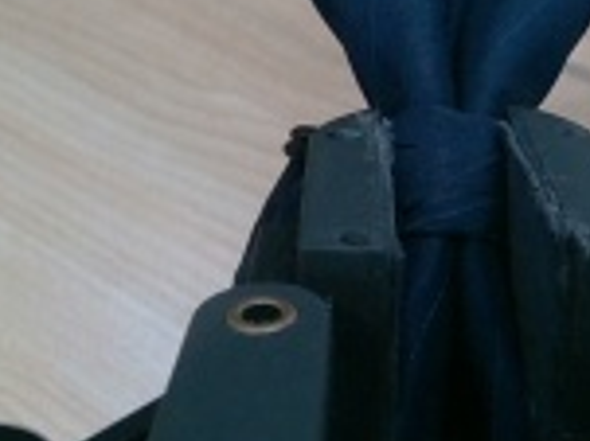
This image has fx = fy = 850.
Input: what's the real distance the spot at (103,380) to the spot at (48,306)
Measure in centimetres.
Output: 3
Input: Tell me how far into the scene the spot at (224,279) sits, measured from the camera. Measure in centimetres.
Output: 23
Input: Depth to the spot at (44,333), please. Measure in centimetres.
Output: 22
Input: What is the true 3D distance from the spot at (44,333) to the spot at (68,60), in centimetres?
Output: 11
